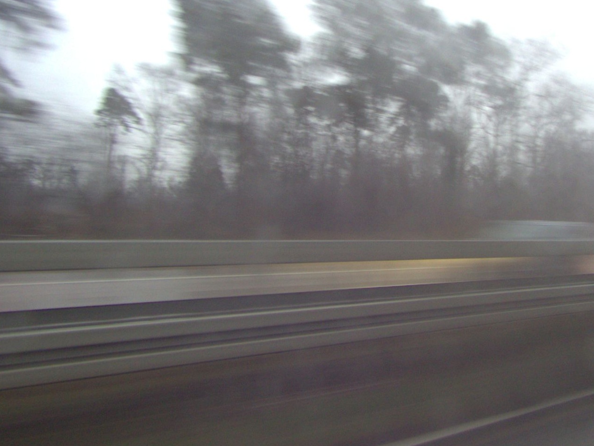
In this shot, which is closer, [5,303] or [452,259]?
[5,303]

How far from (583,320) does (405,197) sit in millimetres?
35000

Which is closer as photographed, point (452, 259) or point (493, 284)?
point (452, 259)

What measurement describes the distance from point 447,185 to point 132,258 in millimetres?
68695

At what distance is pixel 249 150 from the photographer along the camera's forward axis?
3392cm

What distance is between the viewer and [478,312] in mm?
4431

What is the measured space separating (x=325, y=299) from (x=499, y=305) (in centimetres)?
189

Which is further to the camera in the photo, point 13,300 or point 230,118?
point 230,118

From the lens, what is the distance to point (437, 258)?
15.2 ft

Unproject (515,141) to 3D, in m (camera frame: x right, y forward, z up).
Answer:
(22.25, 44.89, 7.98)

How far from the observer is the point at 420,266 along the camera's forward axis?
4599mm

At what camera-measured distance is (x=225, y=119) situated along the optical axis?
32.6 metres

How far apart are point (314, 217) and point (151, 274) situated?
3270cm

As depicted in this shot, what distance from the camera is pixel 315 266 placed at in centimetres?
408

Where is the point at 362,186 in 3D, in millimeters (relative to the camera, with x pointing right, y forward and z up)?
(6637, 45574, 3499)

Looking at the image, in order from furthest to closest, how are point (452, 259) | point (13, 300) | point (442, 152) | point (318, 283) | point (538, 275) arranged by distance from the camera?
point (442, 152)
point (538, 275)
point (452, 259)
point (318, 283)
point (13, 300)

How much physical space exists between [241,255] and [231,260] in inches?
3.4

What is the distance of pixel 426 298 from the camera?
4.14 m

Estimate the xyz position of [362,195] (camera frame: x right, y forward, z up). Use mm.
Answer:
(6603, 45283, 2618)

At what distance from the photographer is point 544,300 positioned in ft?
16.1

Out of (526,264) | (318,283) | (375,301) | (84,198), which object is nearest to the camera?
(375,301)

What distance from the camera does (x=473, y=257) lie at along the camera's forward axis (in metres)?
4.75

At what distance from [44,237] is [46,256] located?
0.40 ft
